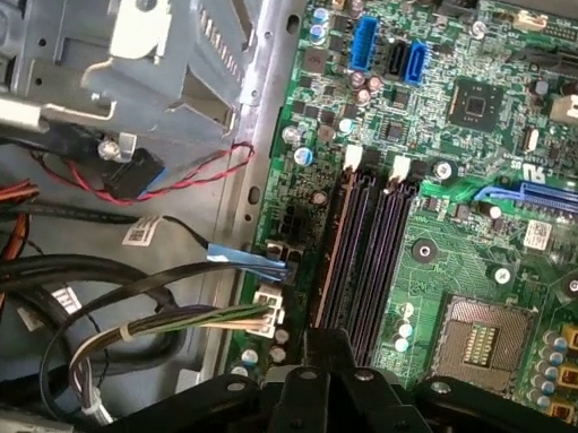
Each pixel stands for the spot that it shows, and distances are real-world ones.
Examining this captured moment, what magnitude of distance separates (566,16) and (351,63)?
0.340ft

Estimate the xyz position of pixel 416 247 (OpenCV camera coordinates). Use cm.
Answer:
(6.0, 1.4, 21.1)

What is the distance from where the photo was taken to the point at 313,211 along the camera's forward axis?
8.25 inches

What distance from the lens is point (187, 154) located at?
21.8 cm

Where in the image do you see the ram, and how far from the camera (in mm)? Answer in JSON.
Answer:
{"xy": [333, 258], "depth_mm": 200}

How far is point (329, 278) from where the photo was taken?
0.658ft

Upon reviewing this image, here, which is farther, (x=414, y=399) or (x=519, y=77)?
(x=519, y=77)

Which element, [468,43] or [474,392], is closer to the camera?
[474,392]

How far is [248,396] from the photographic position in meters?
0.103

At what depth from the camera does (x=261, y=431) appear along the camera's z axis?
106 millimetres

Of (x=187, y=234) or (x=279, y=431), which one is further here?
(x=187, y=234)

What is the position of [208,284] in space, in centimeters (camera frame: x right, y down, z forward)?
(-4.0, 3.4, 22.5)

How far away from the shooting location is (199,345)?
9.00 inches

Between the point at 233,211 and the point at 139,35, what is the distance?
160 millimetres

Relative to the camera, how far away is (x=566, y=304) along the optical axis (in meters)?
0.214

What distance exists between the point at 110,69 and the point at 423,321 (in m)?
0.189

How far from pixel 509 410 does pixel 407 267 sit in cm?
11.7

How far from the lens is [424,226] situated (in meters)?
0.210
